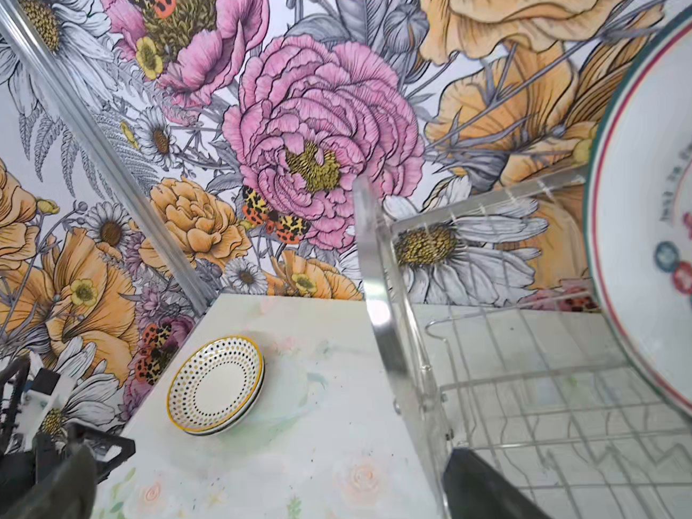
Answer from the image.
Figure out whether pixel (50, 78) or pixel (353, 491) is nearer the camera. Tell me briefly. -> Pixel (353, 491) is in front.
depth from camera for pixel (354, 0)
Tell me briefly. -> 46.0 centimetres from the camera.
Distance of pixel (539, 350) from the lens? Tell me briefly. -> 60.1 centimetres, roughly.
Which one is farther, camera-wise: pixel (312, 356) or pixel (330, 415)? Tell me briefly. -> It's pixel (312, 356).
